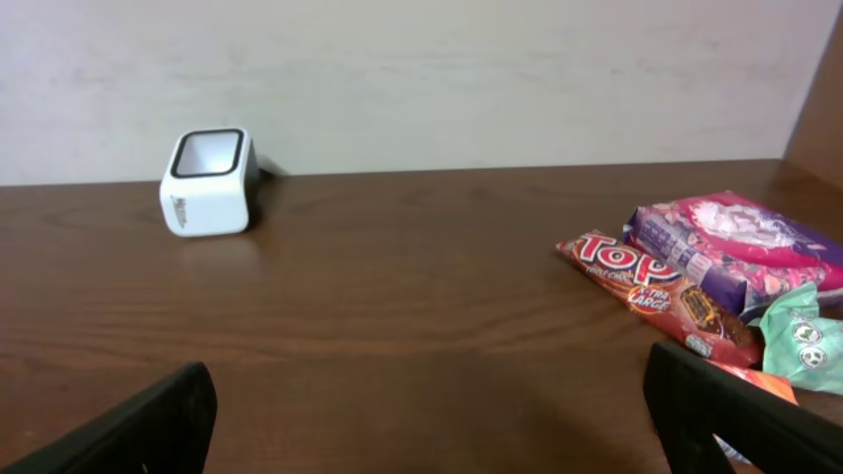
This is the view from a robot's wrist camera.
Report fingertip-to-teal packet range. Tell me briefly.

About 0.302 m straight-line.

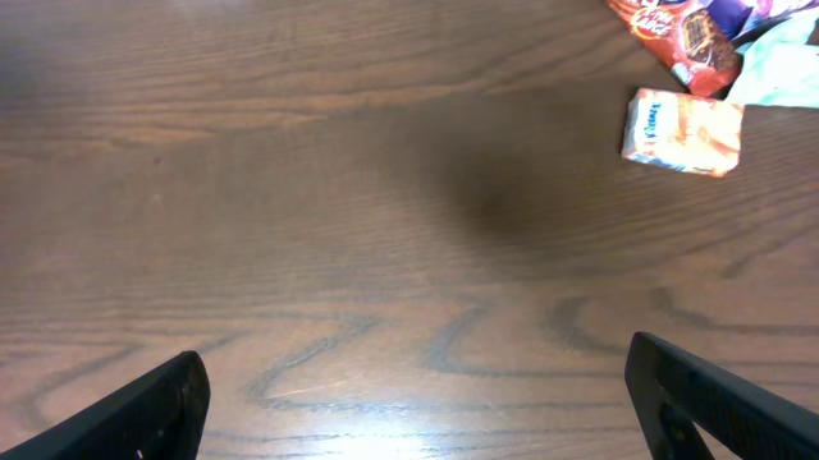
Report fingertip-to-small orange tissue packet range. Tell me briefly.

About 0.306 m straight-line.

